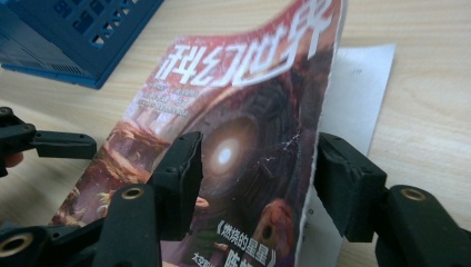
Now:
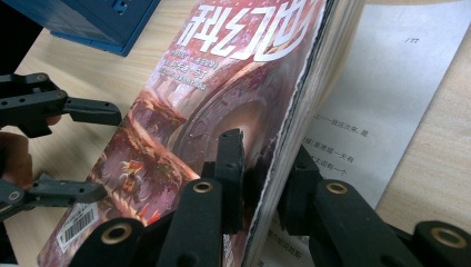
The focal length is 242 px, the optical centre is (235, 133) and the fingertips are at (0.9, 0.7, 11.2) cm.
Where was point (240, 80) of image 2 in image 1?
[221, 103]
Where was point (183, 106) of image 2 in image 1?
[166, 132]
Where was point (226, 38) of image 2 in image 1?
[204, 71]
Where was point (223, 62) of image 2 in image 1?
[203, 91]
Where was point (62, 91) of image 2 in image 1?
[29, 125]
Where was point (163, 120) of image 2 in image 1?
[146, 147]
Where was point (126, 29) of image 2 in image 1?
[101, 63]
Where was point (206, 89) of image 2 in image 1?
[188, 115]
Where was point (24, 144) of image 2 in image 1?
out of view
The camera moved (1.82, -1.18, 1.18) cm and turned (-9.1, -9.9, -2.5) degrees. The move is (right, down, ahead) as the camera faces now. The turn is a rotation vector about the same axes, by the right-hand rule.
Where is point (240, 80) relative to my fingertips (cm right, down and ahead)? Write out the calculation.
Match in image 1: (221, 103)
Lens distortion: small
With the camera's turn undone = (221, 103) rotated by (9.1, 9.9, 2.5) degrees = (266, 63)
Parallax in x = 266 - 240 = 26 px
Pixels from centre = 266 - 235 = 31 px
Depth = (focal length * move right - pixels from centre * move ahead) / parallax = (242 * 1.82 - 31 * 1.18) / 26 = (440.44 - 36.58) / 26 = 403.86 / 26 = 15.5 cm
Right of the camera = (x - centre x) * depth / focal length = (240 - 235) * 15.5 / 242 = 0.3 cm
Down from the camera = (y - centre y) * depth / focal length = (80 - 133) * 15.5 / 242 = -3.4 cm
From the fingertips = (right, down, depth) - fingertips = (0.3, -3.4, 15.5) - (0.9, 0.7, 11.2) = (-0.6, -4.1, 4.3) cm
Would closing now pinch that exact spot? no
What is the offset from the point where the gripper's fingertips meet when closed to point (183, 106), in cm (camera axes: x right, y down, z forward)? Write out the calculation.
Match in image 1: (166, 132)
Lens distortion: small
With the camera's turn undone = (166, 132) rotated by (9.1, 9.9, 2.5) degrees = (210, 92)
Parallax in x = 210 - 183 = 27 px
Pixels from centre = 210 - 235 = -25 px
Depth = (focal length * move right - pixels from centre * move ahead) / parallax = (242 * 1.82 - (-25) * 1.18) / 27 = (440.44 - (-29.5)) / 27 = 469.94 / 27 = 17.4 cm
Right of the camera = (x - centre x) * depth / focal length = (183 - 235) * 17.4 / 242 = -3.7 cm
Down from the camera = (y - centre y) * depth / focal length = (106 - 133) * 17.4 / 242 = -1.9 cm
From the fingertips = (right, down, depth) - fingertips = (-3.7, -1.9, 17.4) - (0.9, 0.7, 11.2) = (-4.6, -2.6, 6.2) cm
Would closing now pinch that exact spot? no
